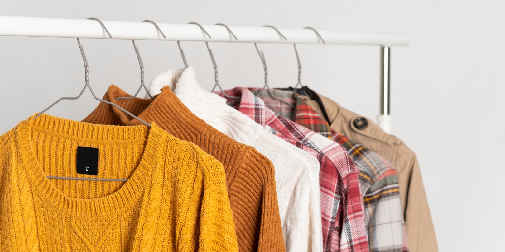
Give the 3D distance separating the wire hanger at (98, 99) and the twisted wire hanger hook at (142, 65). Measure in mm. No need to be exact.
98 millimeters
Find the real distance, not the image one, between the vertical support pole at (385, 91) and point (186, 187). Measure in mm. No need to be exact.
500 millimeters
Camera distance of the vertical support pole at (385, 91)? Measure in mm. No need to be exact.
1251 millimeters
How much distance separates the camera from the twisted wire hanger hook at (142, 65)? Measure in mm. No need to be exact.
1001 millimeters
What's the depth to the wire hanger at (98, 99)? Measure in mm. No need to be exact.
929 millimeters
